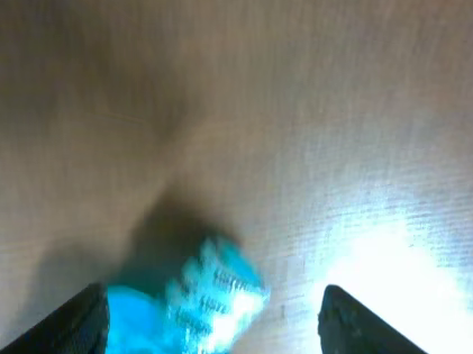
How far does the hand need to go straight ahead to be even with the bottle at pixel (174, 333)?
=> 0.028 meters from the fingertips.
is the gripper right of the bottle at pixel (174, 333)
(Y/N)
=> Y.
